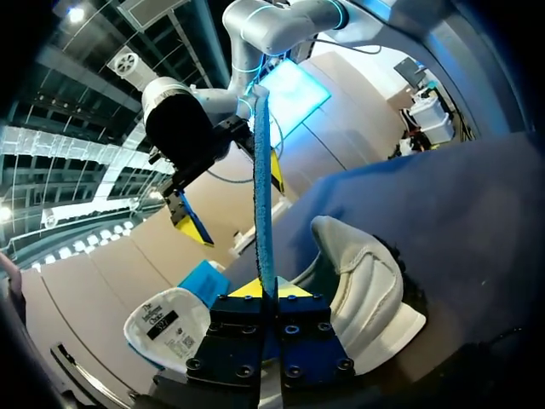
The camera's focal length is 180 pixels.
Find which of the spot at (368,125) and the spot at (163,296) lies farther from the camera.
[A] the spot at (163,296)
[B] the spot at (368,125)
B
Find which of the spot at (398,180) and the spot at (391,96) lies farther from the camera.
[A] the spot at (391,96)
[B] the spot at (398,180)
A
How far away does the spot at (201,204) sit from the point where this was shot?
[A] 364 cm
[B] 227 cm
B
